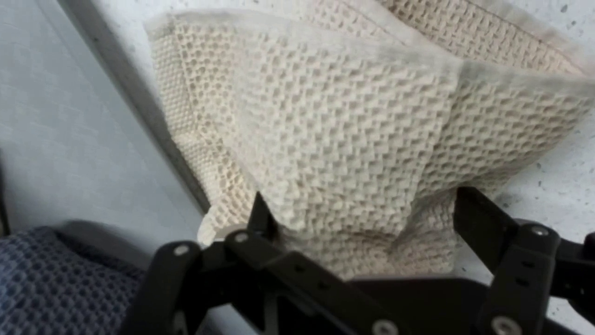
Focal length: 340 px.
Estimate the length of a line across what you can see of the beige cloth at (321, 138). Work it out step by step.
True size ~ 17.5 cm
Endpoints: (173, 138), (561, 138)
Apparent size = 561 - 173 = 388 px
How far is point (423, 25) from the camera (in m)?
0.150
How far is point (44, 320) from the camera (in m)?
0.150
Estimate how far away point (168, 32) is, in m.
0.163
